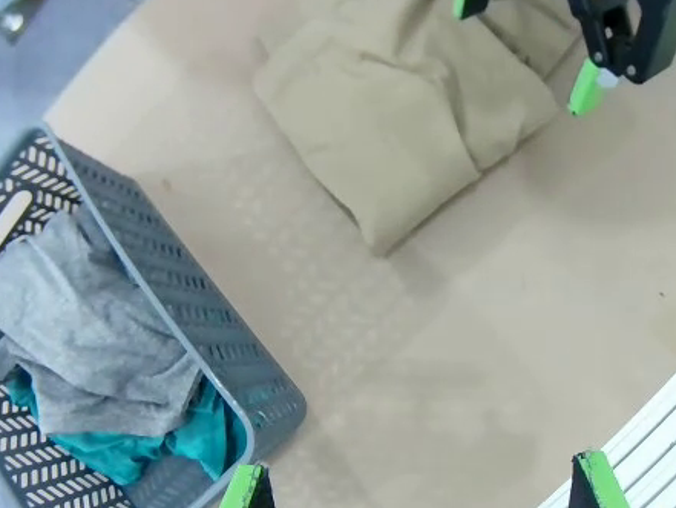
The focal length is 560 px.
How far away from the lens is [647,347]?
0.36 meters

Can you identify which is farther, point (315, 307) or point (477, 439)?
point (315, 307)

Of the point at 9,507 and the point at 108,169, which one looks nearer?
the point at 108,169

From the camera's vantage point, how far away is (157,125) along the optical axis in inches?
19.46

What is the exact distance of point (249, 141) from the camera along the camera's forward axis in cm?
46.5

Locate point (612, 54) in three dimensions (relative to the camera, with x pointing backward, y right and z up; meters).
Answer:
(-0.218, 0.122, 0.091)

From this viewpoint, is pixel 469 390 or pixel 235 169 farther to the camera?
pixel 235 169

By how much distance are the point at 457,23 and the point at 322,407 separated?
1.026 ft

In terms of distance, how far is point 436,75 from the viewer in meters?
0.38

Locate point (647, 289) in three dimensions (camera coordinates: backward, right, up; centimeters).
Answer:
(-36.7, 22.9, -2.6)

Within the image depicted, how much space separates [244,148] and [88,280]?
0.17m

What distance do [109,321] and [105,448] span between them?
11.4 centimetres

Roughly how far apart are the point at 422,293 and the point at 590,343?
13.2cm

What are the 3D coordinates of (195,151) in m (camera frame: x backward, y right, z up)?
(-0.479, -0.128, 0.091)

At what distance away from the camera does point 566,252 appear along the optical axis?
1.268ft

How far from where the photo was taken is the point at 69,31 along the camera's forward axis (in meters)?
1.71

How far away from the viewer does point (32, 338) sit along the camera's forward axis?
37.6 cm

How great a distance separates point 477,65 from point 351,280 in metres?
0.19

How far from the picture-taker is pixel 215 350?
347mm

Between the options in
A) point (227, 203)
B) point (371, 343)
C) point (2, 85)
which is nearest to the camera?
point (371, 343)

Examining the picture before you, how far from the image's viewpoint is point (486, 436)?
0.39 metres

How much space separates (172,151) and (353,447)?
300 millimetres

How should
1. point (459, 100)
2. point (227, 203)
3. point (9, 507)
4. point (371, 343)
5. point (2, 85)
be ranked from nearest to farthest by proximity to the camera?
point (459, 100), point (371, 343), point (227, 203), point (9, 507), point (2, 85)
